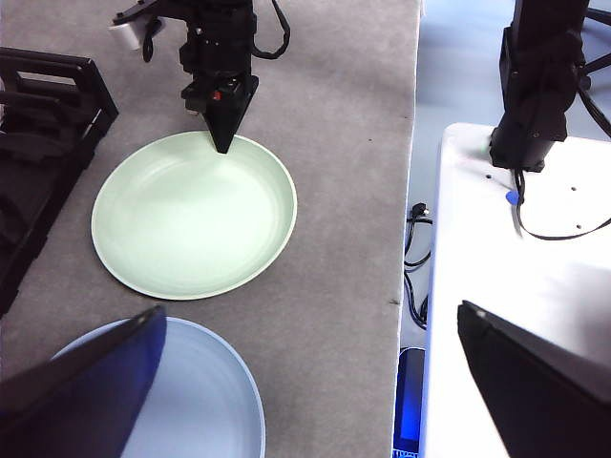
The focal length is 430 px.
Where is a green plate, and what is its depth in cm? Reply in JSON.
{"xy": [192, 219], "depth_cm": 45.0}
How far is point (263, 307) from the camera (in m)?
0.405
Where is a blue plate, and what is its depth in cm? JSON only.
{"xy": [205, 402], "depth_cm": 35.6}
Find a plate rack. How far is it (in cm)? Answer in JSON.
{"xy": [38, 125], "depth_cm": 48.4}
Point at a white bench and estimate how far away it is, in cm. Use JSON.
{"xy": [516, 287], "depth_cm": 42.2}
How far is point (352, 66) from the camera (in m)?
0.578
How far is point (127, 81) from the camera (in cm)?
55.6
